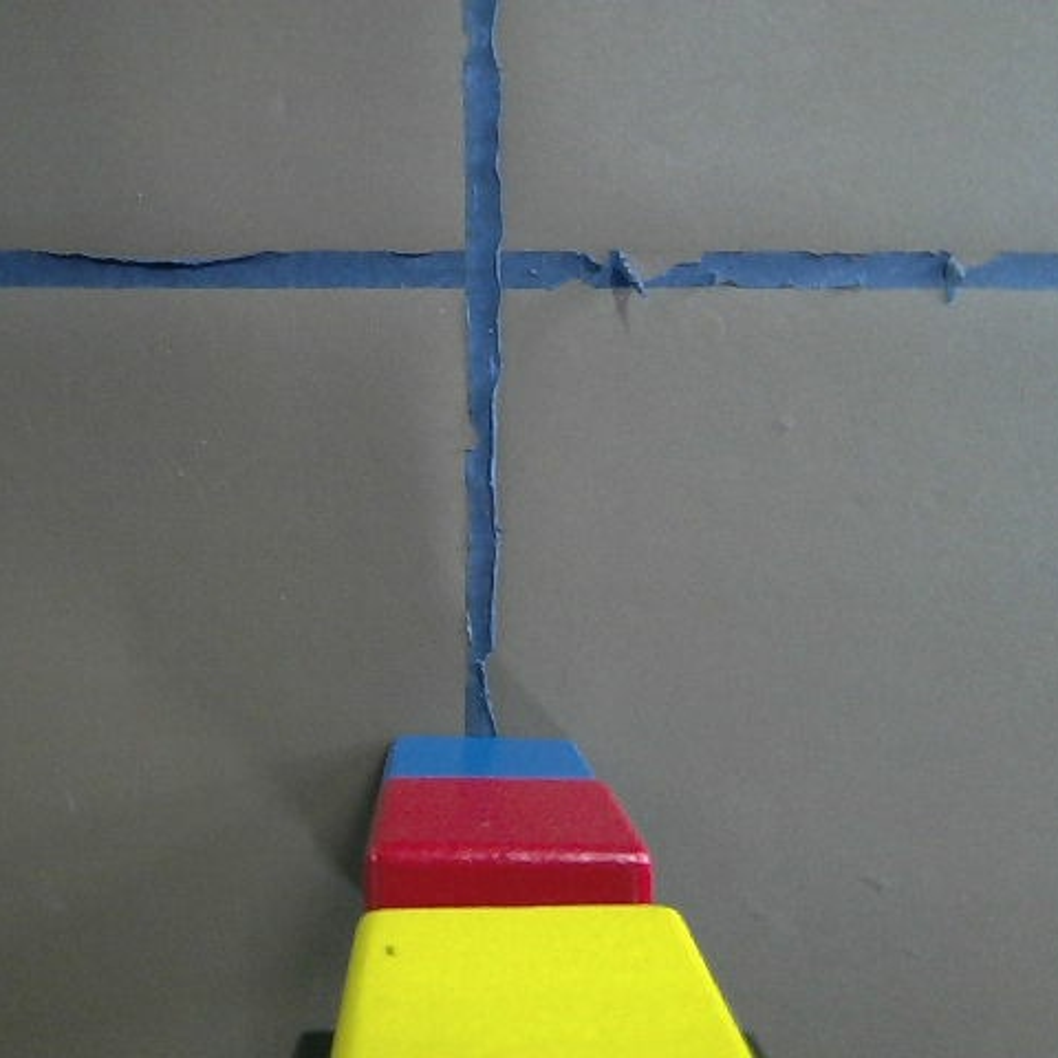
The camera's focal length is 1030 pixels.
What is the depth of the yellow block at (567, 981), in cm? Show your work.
Real size ≈ 5.2 cm
Opposite edges: (347, 981), (713, 981)
Apparent size = 713 - 347 = 366 px
Depth = focal length · real size / apparent size = 1030 · 5.2 / 366 = 14.6 cm
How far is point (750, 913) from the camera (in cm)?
27.9
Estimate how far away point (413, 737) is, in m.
0.273
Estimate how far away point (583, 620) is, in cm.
27.7
